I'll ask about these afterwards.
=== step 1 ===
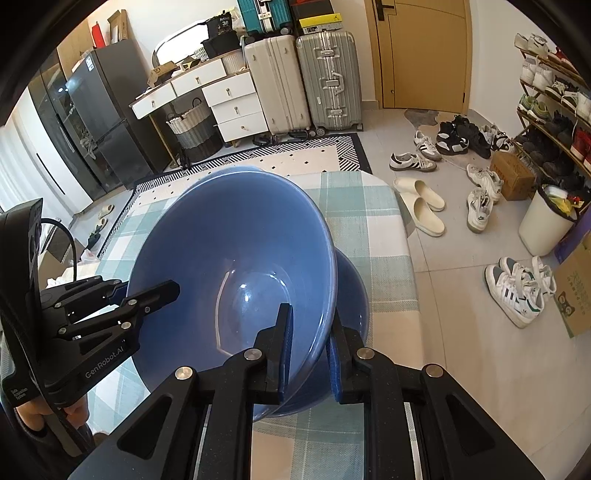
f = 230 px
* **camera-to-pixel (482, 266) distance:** 28.9 inches.
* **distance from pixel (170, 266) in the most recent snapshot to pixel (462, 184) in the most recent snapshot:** 54.2 inches.
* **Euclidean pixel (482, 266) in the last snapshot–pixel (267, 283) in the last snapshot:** 36.9 inches.
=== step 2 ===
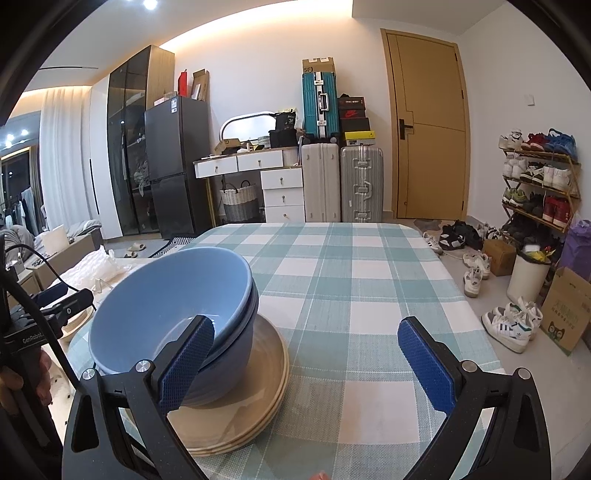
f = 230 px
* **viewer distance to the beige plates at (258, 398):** 7.6 inches.
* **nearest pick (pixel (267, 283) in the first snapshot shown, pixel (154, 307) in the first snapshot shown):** Pixel (154, 307) in the first snapshot shown.
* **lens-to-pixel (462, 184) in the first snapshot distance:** 40.1 inches.
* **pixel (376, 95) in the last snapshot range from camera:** 68.8 inches.
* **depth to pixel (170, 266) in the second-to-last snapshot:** 6.8 inches.
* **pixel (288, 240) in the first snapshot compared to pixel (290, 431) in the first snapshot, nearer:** Pixel (288, 240) in the first snapshot.
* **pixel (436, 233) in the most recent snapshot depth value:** 78.6 inches.
